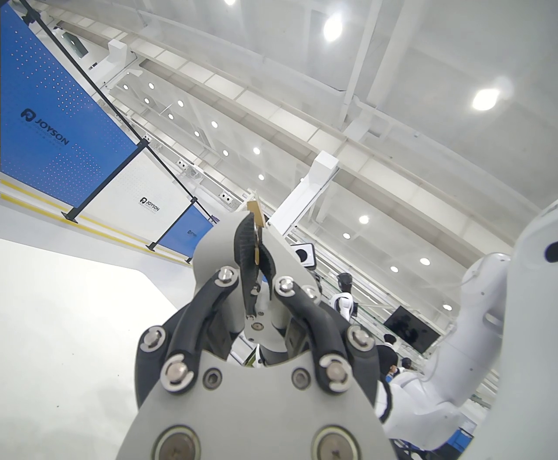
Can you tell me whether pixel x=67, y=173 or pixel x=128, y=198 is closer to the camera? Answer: pixel x=67, y=173
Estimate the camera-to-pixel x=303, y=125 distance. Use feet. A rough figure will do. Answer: 14
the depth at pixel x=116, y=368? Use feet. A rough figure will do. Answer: 1
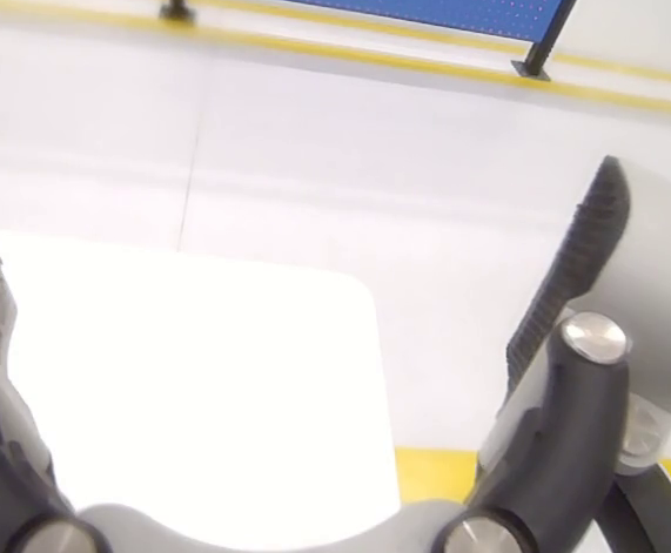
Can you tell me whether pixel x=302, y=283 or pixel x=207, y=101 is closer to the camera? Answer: pixel x=302, y=283
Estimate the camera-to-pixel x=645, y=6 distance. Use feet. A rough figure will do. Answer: 7
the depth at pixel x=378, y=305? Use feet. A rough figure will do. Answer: 4
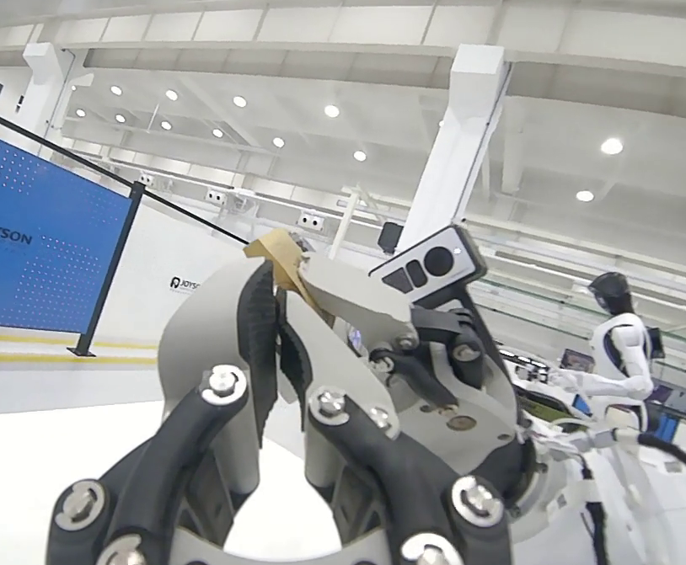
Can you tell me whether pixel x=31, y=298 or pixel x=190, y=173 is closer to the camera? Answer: pixel x=31, y=298
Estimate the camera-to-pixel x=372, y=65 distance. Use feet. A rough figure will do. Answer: 16
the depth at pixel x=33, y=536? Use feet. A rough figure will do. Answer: 1
